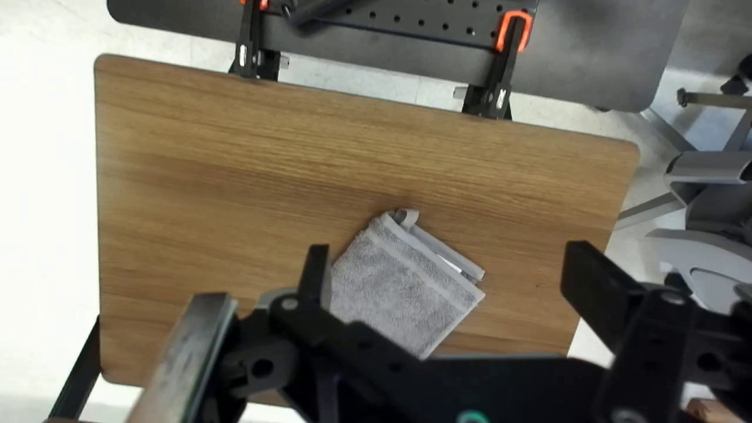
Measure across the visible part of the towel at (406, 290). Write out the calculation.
Real size: about 17.5 cm
Edge pixels: (351, 241), (451, 331)
Size in the image = sqrt((451 - 351)^2 + (331 - 241)^2) = 135 px
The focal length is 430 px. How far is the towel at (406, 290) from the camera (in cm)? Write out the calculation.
Depth = focal length * real size / size in the image = 430 * 17.5 / 135 = 55.7 cm
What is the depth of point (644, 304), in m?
0.114
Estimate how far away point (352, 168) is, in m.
0.511
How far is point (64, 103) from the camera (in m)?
1.182
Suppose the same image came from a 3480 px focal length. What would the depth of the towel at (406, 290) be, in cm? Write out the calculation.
Depth = focal length * real size / size in the image = 3480 * 17.5 / 135 = 451.1 cm
